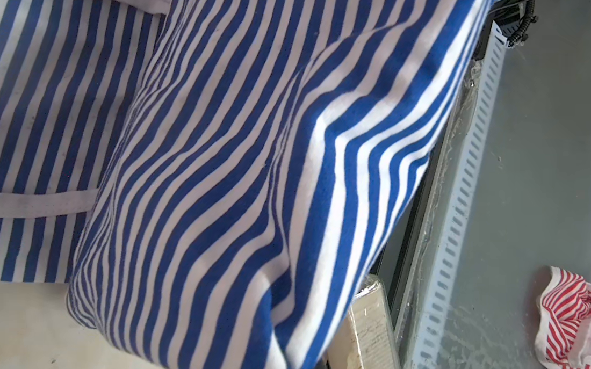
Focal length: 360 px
> depth check: the surface at x=573, y=116 beyond the surface at x=420, y=268?
yes
> Looking at this photo, is the surface at x=318, y=122 farther from the camera than the surface at x=150, y=103?
no
> How far is the surface at x=516, y=354 from where the picture was taken? Roughly is fine.
18in
> camera to the surface at x=538, y=86 distance pls
Roughly is fine.
20in
> What distance is there between the surface at x=538, y=86 and the surface at x=519, y=76? Roughly is fine.
2in
> What depth does the camera see the surface at x=519, y=76 at? Roughly is fine.
19in
